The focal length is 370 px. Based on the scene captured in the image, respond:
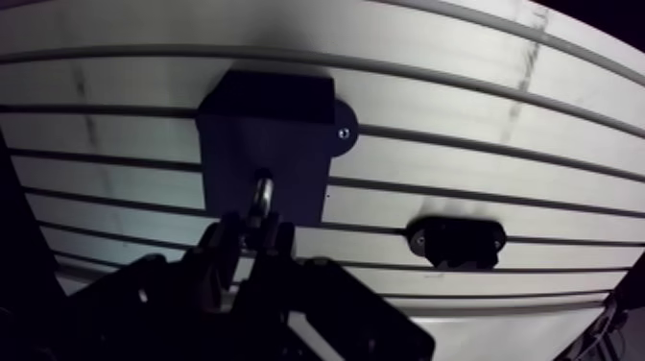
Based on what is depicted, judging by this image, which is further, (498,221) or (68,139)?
(498,221)

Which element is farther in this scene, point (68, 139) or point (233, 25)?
point (68, 139)

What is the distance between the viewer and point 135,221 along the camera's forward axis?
0.33 metres

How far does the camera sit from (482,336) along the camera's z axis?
17.53 inches

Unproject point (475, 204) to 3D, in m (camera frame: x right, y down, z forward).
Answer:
(0.143, 0.012, 0.314)

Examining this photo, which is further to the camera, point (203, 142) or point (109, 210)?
point (109, 210)

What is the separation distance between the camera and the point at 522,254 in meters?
0.36

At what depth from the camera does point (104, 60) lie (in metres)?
0.23

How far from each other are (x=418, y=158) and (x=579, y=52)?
166mm

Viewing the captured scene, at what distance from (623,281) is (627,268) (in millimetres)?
35

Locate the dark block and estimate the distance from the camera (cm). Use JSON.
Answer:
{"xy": [273, 134], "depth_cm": 19.4}

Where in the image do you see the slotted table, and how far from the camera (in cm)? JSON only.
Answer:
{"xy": [479, 95], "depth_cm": 24.9}

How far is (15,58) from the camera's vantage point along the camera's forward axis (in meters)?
0.23

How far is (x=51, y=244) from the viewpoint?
362 mm

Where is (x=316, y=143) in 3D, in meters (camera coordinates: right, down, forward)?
(-0.001, -0.025, 0.197)

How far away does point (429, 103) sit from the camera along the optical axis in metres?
0.26

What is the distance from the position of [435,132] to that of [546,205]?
0.16 meters

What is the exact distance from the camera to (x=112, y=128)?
0.878ft
